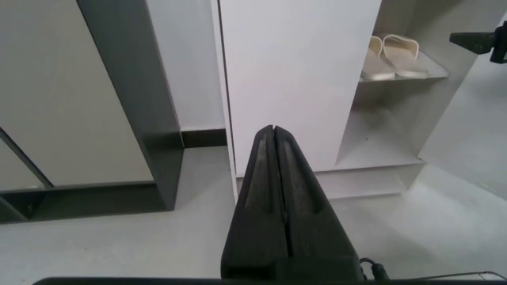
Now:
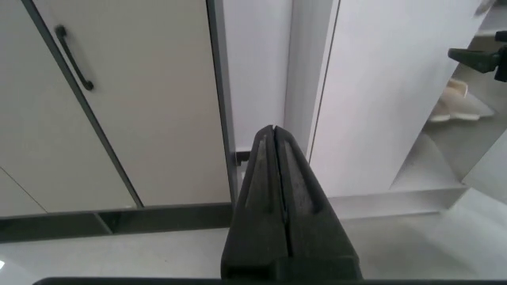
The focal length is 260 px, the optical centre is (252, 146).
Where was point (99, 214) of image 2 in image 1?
[5, 199]
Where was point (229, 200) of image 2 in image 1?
[151, 178]
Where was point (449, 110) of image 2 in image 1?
[396, 69]
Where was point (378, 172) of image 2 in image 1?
[316, 143]
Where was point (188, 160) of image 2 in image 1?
[83, 126]
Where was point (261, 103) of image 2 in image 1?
[198, 73]
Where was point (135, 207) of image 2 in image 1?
[42, 187]
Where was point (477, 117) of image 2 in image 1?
[426, 76]
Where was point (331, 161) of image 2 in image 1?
[255, 128]
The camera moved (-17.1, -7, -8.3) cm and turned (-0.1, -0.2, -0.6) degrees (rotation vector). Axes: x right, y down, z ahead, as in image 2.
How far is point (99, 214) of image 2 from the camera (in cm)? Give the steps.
Same point in image 1: (5, 199)
Lens distortion: small
Corrected for the turn = (5, 199) rotated by (0.1, 0.2, 0.6) degrees = (6, 196)
Shift in x = 6 - 99 = -93 px
Pixels from centre = 6 - 252 = -246 px
Depth = (focal length * move right - pixels from centre * move ahead) / shift = (260 * (-17.1) - (-246) * (-8.3)) / (-93) = (-4446 - 2041.8) / (-93) = -6487.8 / (-93) = 69.8 cm
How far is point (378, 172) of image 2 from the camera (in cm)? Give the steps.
Same point in image 1: (316, 143)
Lens distortion: small
Corrected for the turn = (316, 143) rotated by (0.1, 0.2, 0.6) degrees = (317, 143)
Shift in x = 317 - 378 = -61 px
Pixels from centre = 317 - 252 = 65 px
Depth = (focal length * move right - pixels from centre * move ahead) / shift = (260 * (-17.1) - 65 * (-8.3)) / (-61) = (-4446 - (-539.5)) / (-61) = -3906.5 / (-61) = 64.0 cm
